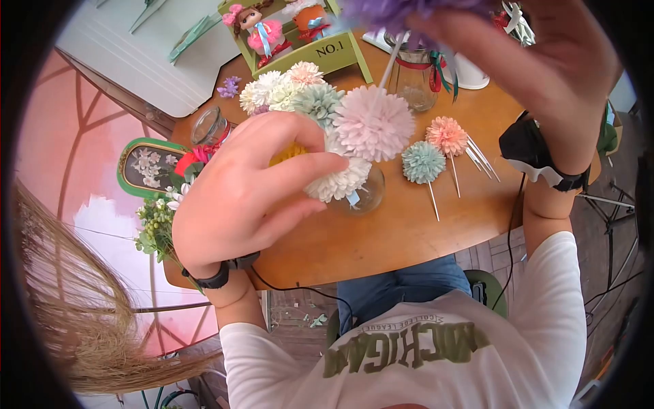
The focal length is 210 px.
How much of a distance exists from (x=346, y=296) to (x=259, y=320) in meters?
0.317

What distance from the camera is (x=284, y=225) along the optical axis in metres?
0.152

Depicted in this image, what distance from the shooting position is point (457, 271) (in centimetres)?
48.8

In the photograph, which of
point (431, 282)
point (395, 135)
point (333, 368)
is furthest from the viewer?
point (431, 282)

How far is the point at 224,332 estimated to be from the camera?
226 millimetres

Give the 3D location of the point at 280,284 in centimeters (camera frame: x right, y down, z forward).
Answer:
(-9.2, 13.7, 33.0)

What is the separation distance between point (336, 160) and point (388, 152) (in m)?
0.039

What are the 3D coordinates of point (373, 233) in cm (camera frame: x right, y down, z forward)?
(5.9, 4.5, 31.0)

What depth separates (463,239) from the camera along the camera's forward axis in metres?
0.264

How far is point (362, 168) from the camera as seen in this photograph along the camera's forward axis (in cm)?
16.2

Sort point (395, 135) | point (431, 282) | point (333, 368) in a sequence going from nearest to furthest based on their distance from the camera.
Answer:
1. point (395, 135)
2. point (333, 368)
3. point (431, 282)

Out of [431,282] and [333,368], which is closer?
[333,368]

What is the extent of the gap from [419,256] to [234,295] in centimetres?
27.8

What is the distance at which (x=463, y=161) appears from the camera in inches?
11.09

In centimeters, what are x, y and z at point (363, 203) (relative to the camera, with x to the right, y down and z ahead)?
(4.4, 0.0, 31.6)

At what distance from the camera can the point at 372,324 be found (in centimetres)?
28.6

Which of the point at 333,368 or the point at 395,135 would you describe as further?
the point at 333,368

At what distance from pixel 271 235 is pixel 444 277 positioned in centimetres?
50.5

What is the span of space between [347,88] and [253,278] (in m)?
0.426

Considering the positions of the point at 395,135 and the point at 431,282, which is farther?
the point at 431,282

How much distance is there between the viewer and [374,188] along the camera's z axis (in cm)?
31.6

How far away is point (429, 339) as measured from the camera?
7.94 inches

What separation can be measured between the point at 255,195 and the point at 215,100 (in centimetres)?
64.5
